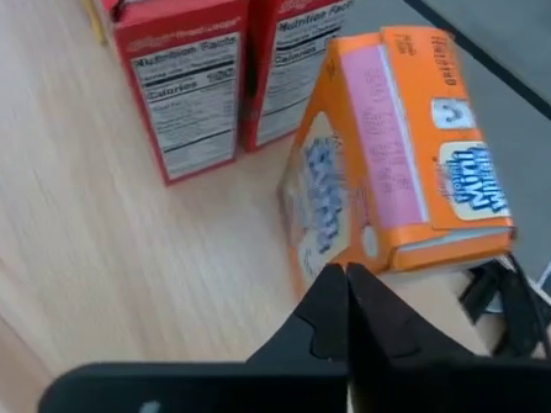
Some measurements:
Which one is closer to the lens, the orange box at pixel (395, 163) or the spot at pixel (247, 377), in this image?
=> the spot at pixel (247, 377)
